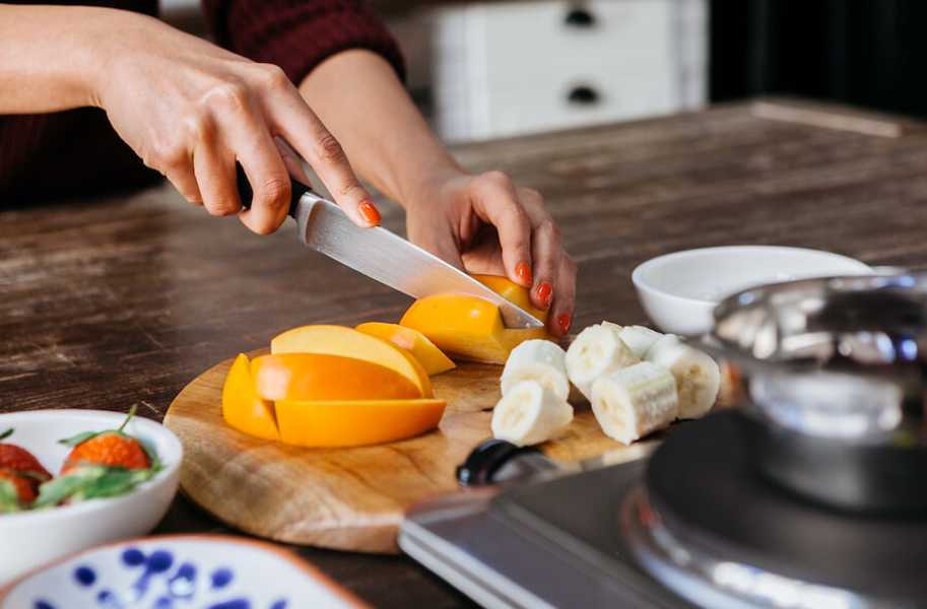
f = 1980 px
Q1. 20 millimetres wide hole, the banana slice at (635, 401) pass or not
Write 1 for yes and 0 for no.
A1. 0

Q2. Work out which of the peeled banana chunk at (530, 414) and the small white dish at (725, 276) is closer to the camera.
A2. The peeled banana chunk, I think.

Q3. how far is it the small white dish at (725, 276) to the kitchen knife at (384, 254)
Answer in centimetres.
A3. roughly 19.6 centimetres

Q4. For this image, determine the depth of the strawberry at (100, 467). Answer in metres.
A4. 0.788 metres, roughly.

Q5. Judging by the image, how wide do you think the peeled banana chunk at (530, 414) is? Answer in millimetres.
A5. Just about 29 millimetres.

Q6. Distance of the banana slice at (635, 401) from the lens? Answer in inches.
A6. It's about 35.0 inches away.

